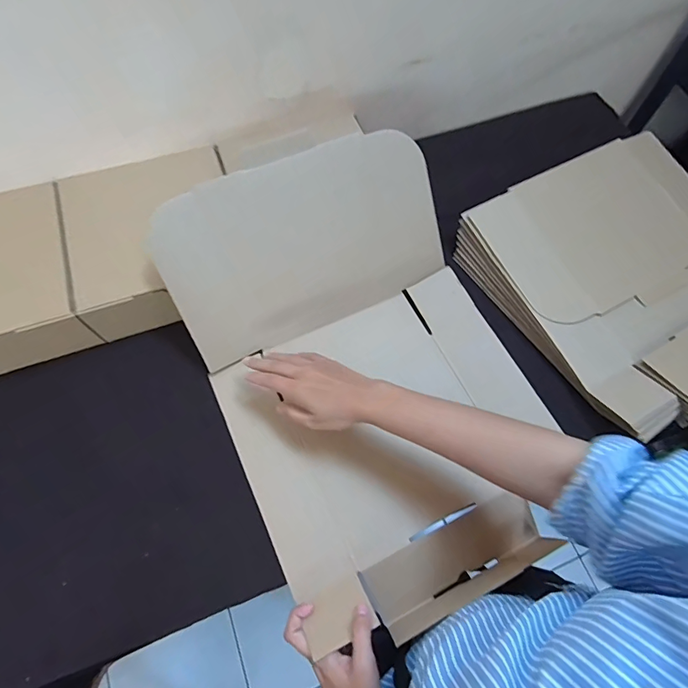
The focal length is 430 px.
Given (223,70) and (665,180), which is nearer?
(665,180)

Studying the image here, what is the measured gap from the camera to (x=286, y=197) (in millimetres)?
522

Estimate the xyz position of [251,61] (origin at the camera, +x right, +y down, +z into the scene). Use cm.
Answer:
(-14.3, -44.0, 68.1)

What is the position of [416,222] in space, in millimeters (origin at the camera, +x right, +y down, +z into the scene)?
(96, -160, 559)

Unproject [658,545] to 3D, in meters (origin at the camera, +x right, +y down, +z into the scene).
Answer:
(0.186, 0.119, 0.244)

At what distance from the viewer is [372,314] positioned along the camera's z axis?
0.594 m

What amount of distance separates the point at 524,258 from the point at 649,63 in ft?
1.680

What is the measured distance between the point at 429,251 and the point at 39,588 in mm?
575

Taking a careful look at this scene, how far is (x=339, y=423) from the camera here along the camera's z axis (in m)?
0.419

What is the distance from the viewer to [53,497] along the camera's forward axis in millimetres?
487

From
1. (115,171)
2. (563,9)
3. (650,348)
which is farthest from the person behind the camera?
(563,9)

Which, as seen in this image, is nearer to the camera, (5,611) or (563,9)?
(5,611)

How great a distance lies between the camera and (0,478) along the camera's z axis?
488 mm

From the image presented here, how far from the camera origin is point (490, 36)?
0.650 metres

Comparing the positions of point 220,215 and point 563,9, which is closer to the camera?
point 220,215

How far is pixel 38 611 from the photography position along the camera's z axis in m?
0.428

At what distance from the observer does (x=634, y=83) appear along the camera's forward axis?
75.9cm

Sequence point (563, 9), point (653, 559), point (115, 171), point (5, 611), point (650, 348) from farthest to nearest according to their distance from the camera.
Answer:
point (563, 9) > point (115, 171) > point (650, 348) > point (5, 611) > point (653, 559)

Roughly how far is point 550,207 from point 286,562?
0.560m

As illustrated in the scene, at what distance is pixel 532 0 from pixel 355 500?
2.464 ft

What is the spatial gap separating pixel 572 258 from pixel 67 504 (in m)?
0.686

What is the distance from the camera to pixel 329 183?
20.97 inches

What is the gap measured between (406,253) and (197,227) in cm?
26.3
